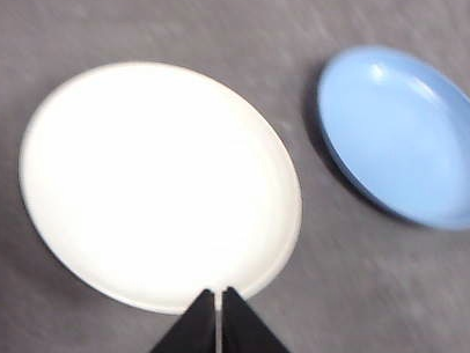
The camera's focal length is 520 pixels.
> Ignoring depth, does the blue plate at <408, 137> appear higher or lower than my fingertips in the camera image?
Higher.
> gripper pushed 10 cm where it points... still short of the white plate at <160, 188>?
Yep.
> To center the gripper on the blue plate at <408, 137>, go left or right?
right
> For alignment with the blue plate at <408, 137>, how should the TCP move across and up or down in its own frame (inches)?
7 right / 3 down
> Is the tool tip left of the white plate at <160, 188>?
Nope.
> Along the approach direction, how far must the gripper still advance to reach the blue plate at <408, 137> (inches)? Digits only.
16
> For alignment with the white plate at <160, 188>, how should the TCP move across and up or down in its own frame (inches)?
2 left / 3 down
